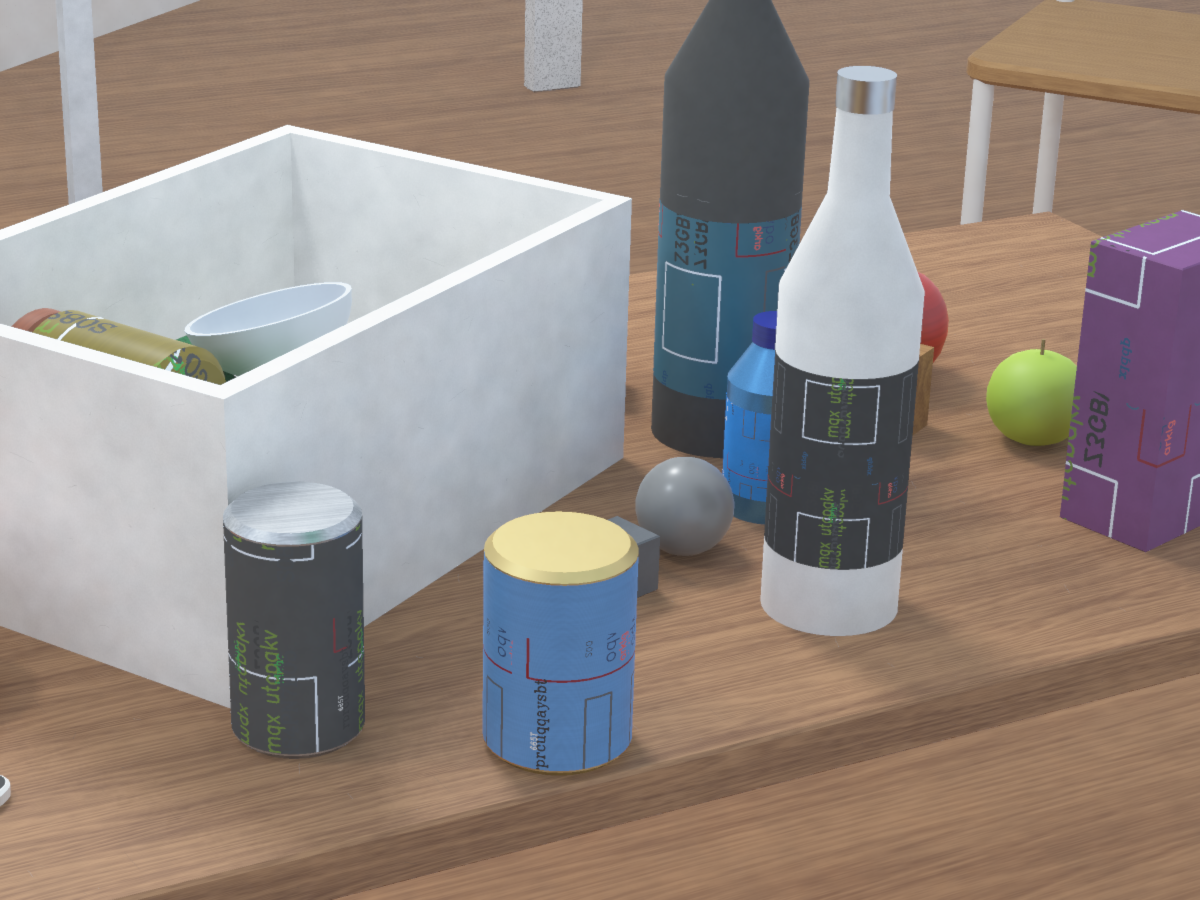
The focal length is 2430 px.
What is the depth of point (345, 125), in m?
4.423
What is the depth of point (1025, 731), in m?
2.493
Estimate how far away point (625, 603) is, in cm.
115.2
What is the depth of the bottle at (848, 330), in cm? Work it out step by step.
True size ≈ 30.6 cm
Edge pixels: (823, 634), (870, 66)
Size in the image = √((870 - 823)² + (634 - 66)²) = 570 px
Depth = focal length · true size / size in the image = 2430 · 30.6 / 570 = 130.5 cm
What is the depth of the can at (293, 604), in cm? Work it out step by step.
True size ≈ 13.4 cm
Edge pixels: (292, 482), (296, 758)
Size in the image = √((296 - 292)² + (758 - 482)²) = 276 px
Depth = focal length · true size / size in the image = 2430 · 13.4 / 276 = 118.0 cm
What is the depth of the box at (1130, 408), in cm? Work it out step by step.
True size ≈ 18.5 cm
Edge pixels: (1130, 228), (1130, 545)
Size in the image = 545 - 228 = 317 px
Depth = focal length · true size / size in the image = 2430 · 18.5 / 317 = 141.8 cm
